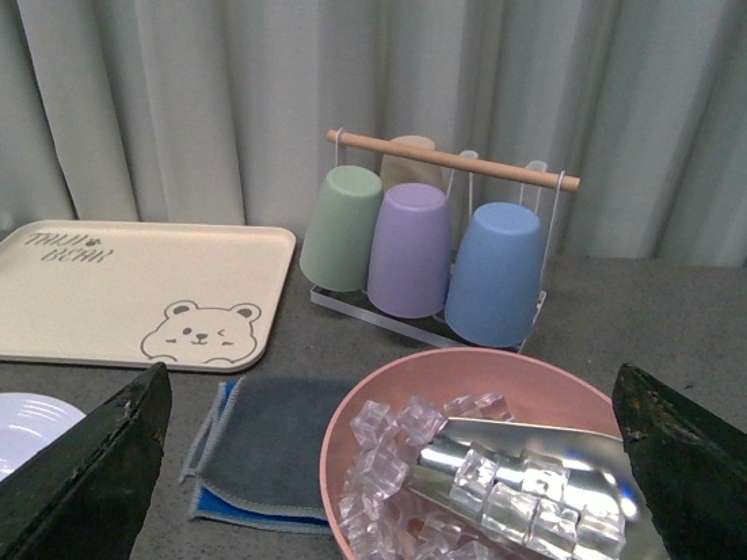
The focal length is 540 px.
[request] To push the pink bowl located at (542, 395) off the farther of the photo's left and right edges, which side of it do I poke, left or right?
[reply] right
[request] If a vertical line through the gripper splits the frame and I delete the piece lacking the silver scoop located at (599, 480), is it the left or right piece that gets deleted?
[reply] left
